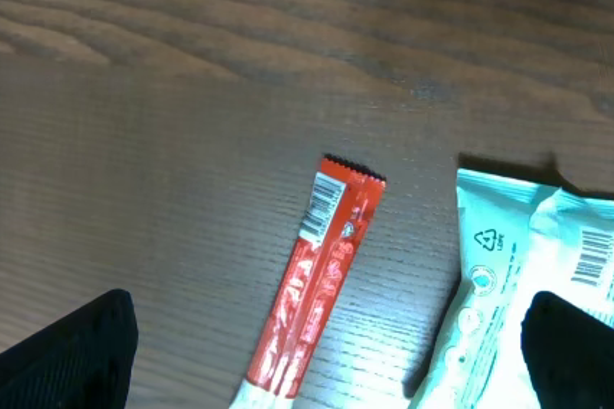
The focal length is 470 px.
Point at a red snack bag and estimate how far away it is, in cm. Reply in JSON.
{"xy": [348, 187], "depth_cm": 22.6}
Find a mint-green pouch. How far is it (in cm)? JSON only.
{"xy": [554, 241], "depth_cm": 19.5}
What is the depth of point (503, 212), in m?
0.200
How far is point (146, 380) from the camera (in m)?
0.265
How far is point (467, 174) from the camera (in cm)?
21.2
